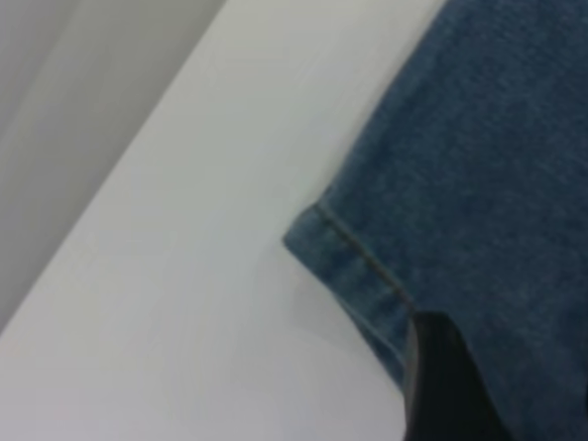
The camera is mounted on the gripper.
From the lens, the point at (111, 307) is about 29 centimetres away.
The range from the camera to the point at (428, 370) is 10 centimetres.
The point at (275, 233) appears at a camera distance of 24 centimetres.
